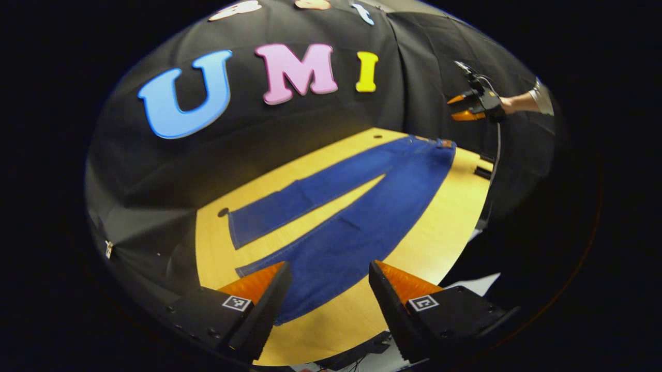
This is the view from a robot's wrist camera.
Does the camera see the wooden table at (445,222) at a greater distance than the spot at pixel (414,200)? no
